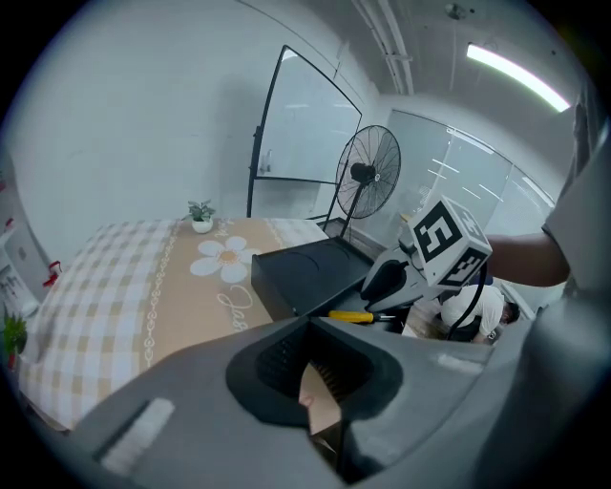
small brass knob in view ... No.
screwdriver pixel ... (359,316)
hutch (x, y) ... No hutch in this image.
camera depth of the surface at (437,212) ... 122 millimetres.
